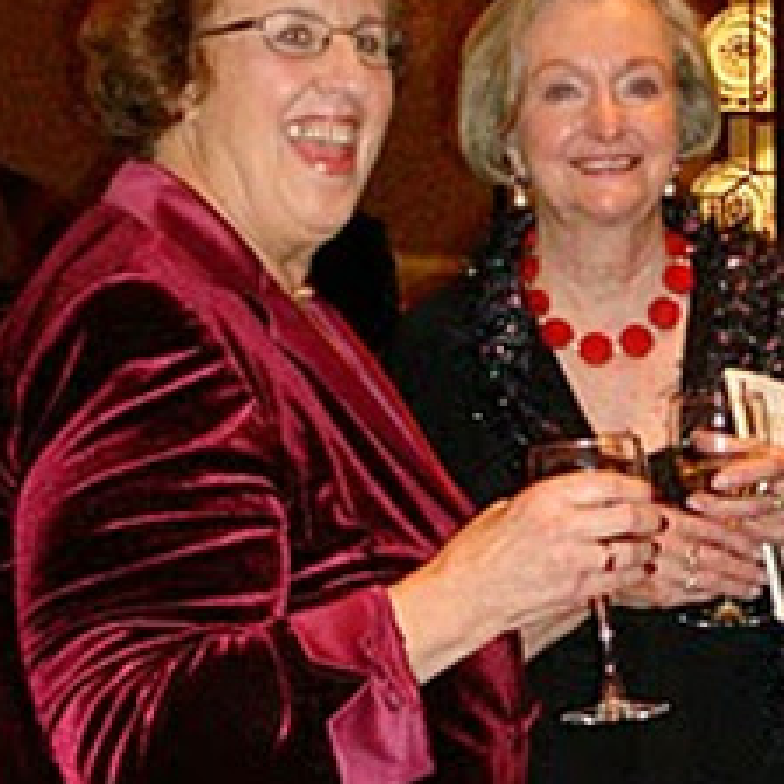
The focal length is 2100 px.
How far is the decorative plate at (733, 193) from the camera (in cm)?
493.4
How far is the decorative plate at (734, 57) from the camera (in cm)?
486.7
